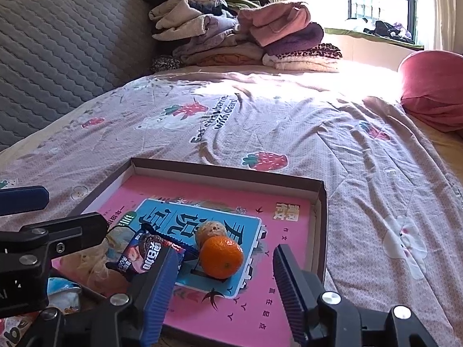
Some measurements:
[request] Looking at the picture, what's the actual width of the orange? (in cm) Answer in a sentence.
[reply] The orange is approximately 4.0 cm in width.
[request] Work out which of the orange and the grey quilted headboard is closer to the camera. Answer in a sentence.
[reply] In this photo, of the orange and the grey quilted headboard, the one closer to the camera is the orange.
